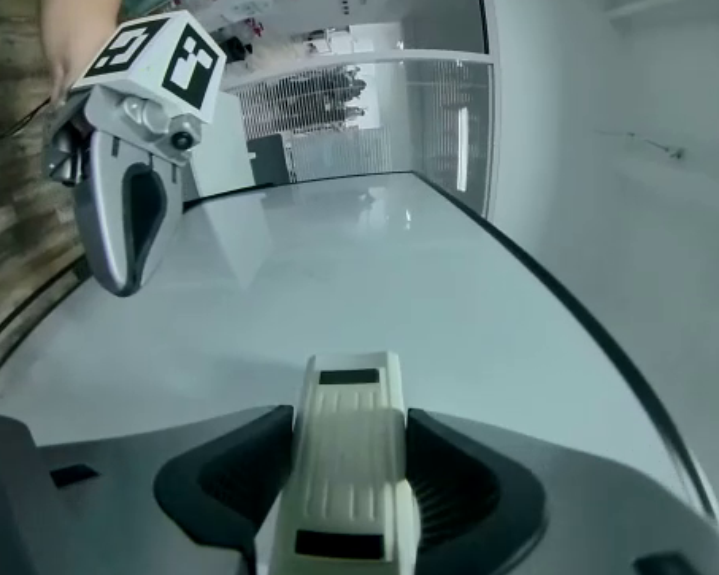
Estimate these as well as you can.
**Question:** Camera distance of the cream eraser @ (345,470)? [m]
**Answer:** 0.077

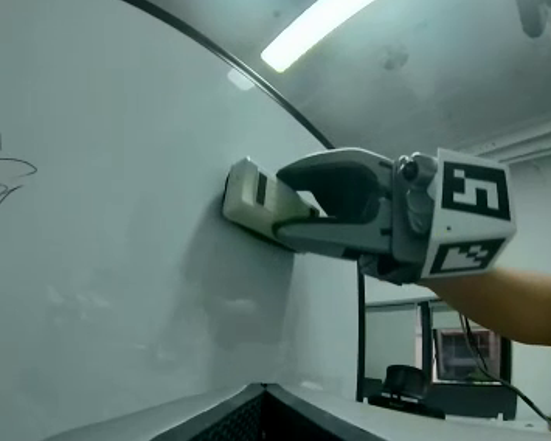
**Question:** Camera distance of the spot at pixel (135,300)? [m]
**Answer:** 0.133

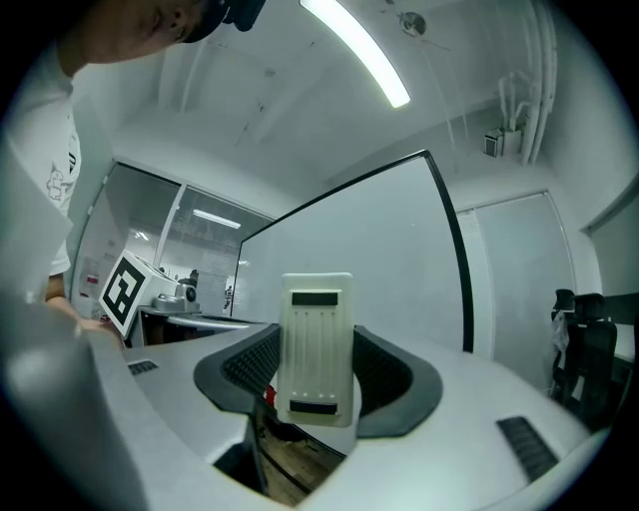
**Question:** Camera distance of the whiteboard @ (379,240)? [m]
**Answer:** 0.379

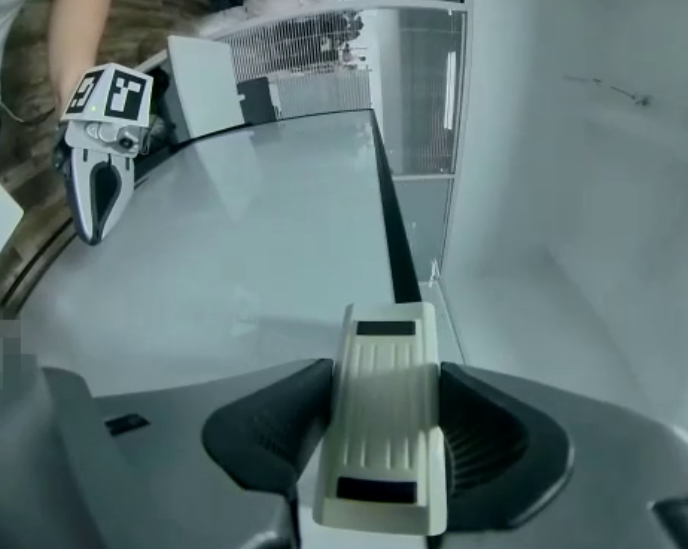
**Question:** Camera distance of the eraser @ (381,427)? [m]
**Answer:** 0.085

